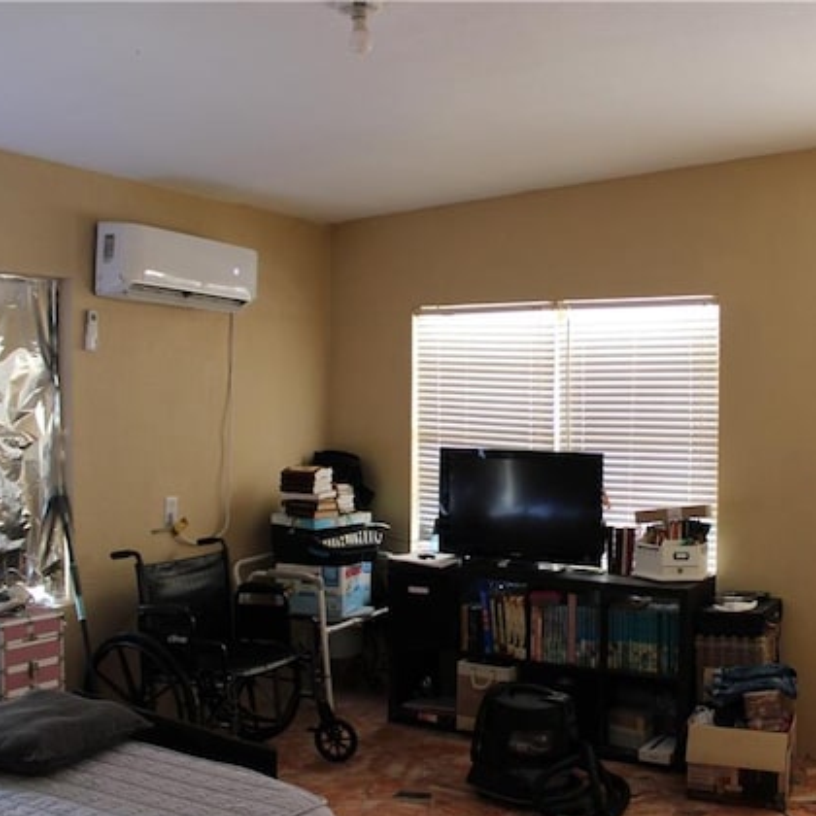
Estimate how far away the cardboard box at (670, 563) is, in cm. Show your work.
Edges: (633, 561), (707, 561)
Actual size ≈ 30.3 cm
Size in the image = 707 − 633 = 74 px
Focal length ≈ 950 px
Distance = focal length × actual size ÷ size in the image = 950 × 30.3 ÷ 74 = 389.0 cm
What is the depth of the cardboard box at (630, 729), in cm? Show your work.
Edges: (607, 729), (652, 729)
Actual size ≈ 18.9 cm
Size in the image = 652 − 607 = 45 px
Distance = focal length × actual size ÷ size in the image = 950 × 18.9 ÷ 45 = 399.0 cm
